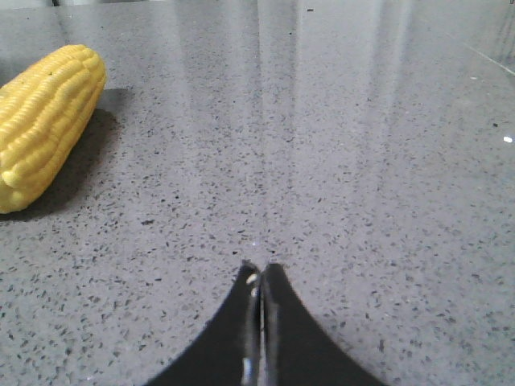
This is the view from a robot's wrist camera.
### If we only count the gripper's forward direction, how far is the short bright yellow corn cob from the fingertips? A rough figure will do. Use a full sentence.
In the pointing direction, the distance still to close between the jaws and the short bright yellow corn cob is 5 inches.

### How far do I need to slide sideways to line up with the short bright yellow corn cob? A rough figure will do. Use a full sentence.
The left/right displacement of the short bright yellow corn cob relative to the tool tip is 5 inches to the left.

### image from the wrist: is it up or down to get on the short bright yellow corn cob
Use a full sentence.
In the gripper's camera frame, the direction toward the short bright yellow corn cob is up.

